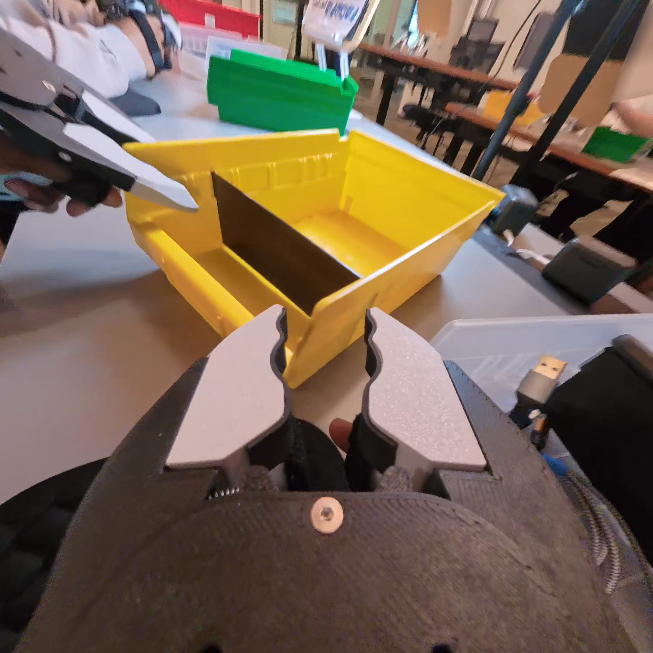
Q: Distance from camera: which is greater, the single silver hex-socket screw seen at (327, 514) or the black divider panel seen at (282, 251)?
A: the black divider panel
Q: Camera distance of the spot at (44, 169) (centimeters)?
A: 18.3 centimeters
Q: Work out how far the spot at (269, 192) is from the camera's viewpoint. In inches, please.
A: 12.4 inches
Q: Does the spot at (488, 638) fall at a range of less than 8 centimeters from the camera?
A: yep
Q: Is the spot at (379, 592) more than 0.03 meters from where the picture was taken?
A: yep
